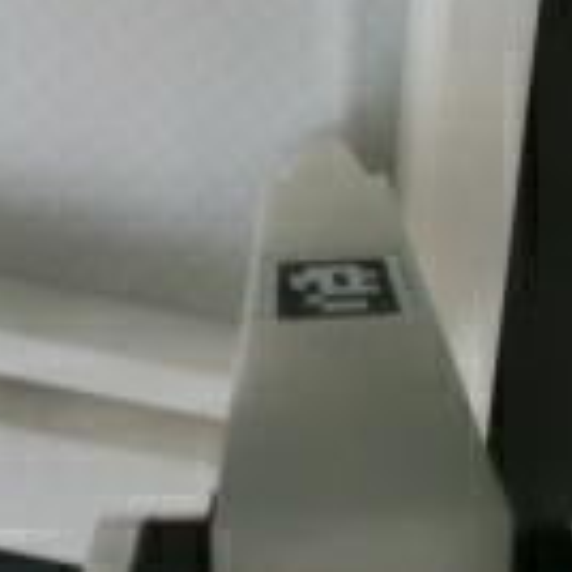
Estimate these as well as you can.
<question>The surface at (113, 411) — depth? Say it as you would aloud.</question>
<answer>nineteen centimetres</answer>
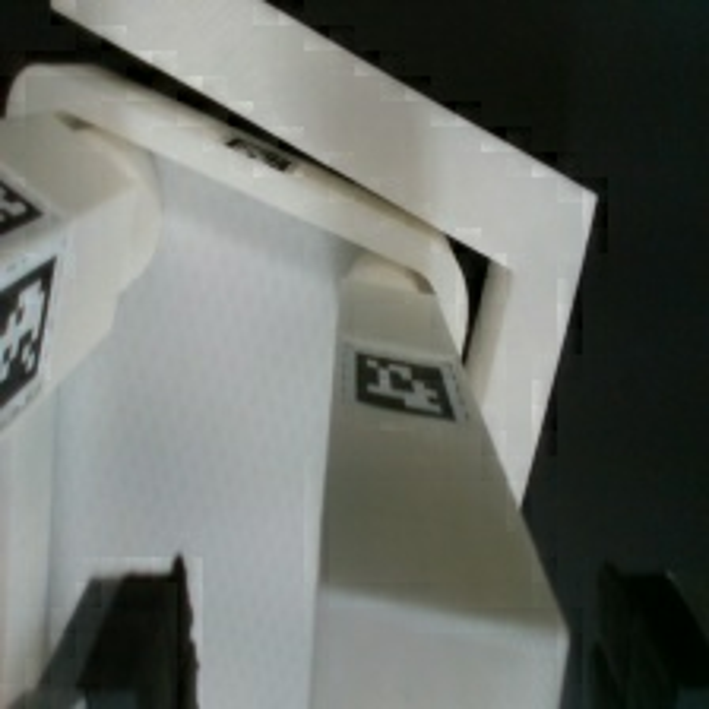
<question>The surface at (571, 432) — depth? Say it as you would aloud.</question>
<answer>nineteen centimetres</answer>
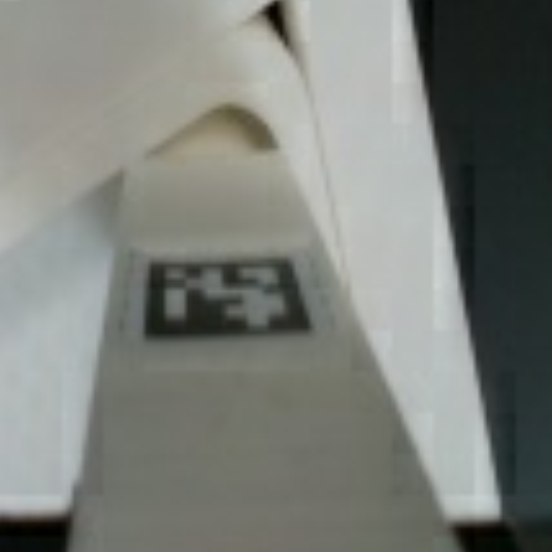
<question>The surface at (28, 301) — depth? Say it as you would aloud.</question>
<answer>eighteen centimetres</answer>
